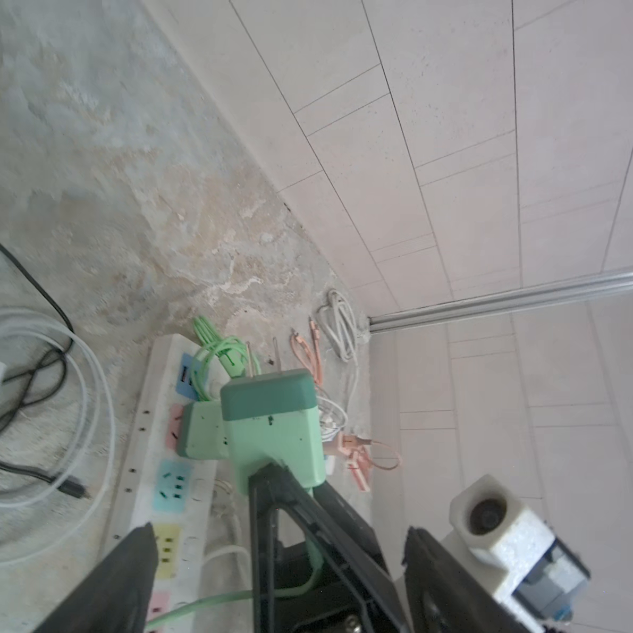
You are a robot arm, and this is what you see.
<question>Please report the distance between the fingertips and the power strip near (168, 474). Answer in a sentence.</question>
<answer>Distance from the claw tips to the power strip near (168, 474) is estimated at 8.3 in.</answer>
